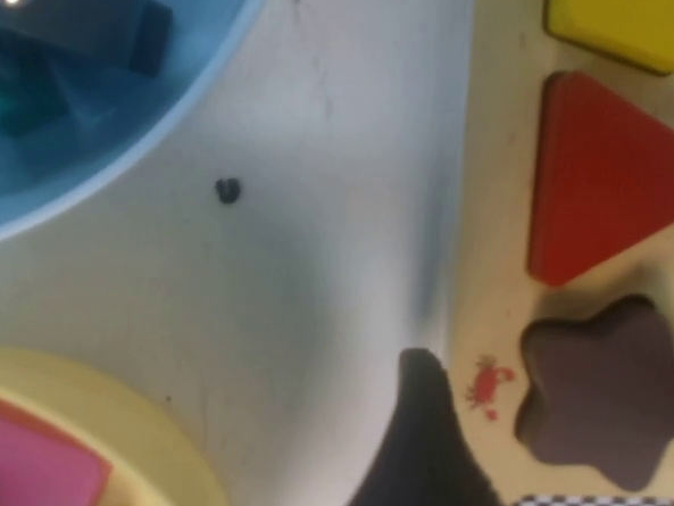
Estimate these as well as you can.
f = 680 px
Operator: Camera distance of point (11,115)?
A. 10.8 cm B. 5.5 cm
Robot: A. 10.8 cm
Operator: Camera distance of the red triangle seen at (600,180)?
A. 28.7 cm B. 18.6 cm C. 12.1 cm D. 44.2 cm
Robot: C. 12.1 cm
Operator: Camera distance of point (363,293)?
A. 13.5 cm B. 1.6 cm C. 3.3 cm D. 6.7 cm
Robot: A. 13.5 cm
Operator: Camera distance of point (585,105)?
A. 100.8 cm B. 24.3 cm C. 49.5 cm D. 11.9 cm
Robot: D. 11.9 cm
Operator: Camera distance of point (103,21)?
A. 39.6 cm B. 9.9 cm C. 19.8 cm D. 79.4 cm
Robot: B. 9.9 cm
Operator: Camera distance of point (319,419)?
A. 35.7 cm B. 13.8 cm C. 57.4 cm D. 22.2 cm
Robot: B. 13.8 cm
Operator: camera to point (279,230) distance pls
A. 13.4 cm B. 9.2 cm C. 6.4 cm
Robot: A. 13.4 cm
Operator: How far away does point (150,373) sit from the point where this was shot?
A. 28.9 cm B. 61.5 cm C. 6.4 cm D. 13.6 cm
Robot: D. 13.6 cm
